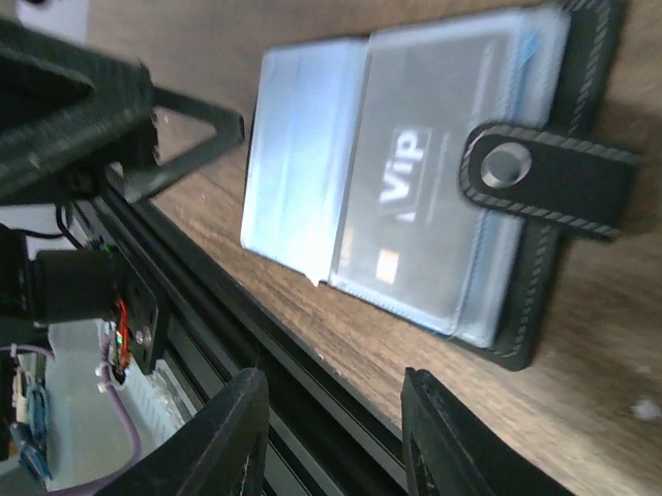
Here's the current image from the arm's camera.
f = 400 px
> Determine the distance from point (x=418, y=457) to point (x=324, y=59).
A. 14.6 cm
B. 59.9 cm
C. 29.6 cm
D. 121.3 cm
A.
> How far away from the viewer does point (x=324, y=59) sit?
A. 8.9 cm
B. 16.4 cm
B.
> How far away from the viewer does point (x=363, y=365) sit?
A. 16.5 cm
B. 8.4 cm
A.
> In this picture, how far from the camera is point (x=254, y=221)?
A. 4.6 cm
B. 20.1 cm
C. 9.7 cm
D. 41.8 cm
B.
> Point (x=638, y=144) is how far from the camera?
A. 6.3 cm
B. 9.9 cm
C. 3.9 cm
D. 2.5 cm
B.
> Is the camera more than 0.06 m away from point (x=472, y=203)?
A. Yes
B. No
A.
